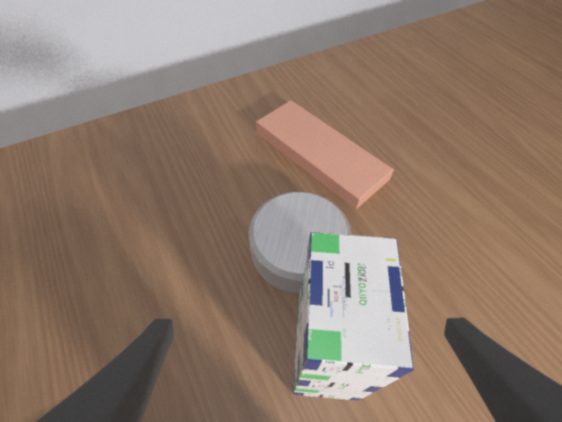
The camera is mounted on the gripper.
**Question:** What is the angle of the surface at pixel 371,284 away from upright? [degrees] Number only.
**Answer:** 90

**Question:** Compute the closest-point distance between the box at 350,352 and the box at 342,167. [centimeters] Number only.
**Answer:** 10.1

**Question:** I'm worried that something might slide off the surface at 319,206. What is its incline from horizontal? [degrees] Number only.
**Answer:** 0

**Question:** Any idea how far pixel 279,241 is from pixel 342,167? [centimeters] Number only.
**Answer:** 11.5

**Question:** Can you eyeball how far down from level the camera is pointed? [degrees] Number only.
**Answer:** 56

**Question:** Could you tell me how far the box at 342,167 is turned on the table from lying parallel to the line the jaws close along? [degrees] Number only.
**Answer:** 47

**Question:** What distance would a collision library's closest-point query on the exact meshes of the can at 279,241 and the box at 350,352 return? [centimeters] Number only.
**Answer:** 0.9

